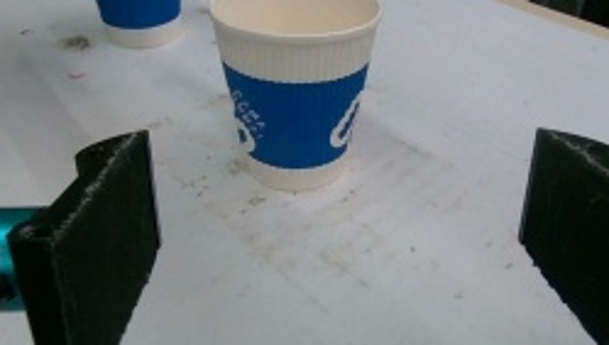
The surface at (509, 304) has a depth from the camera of twenty-three centimetres.
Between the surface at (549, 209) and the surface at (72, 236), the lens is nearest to the surface at (72, 236).
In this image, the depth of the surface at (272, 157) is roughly twenty-seven centimetres.
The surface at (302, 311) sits twenty-two centimetres from the camera.
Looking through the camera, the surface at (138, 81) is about thirty-seven centimetres away.
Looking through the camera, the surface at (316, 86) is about twenty-four centimetres away.
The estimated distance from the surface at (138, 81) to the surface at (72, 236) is thirty-two centimetres.
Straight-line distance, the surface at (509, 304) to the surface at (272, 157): thirteen centimetres.
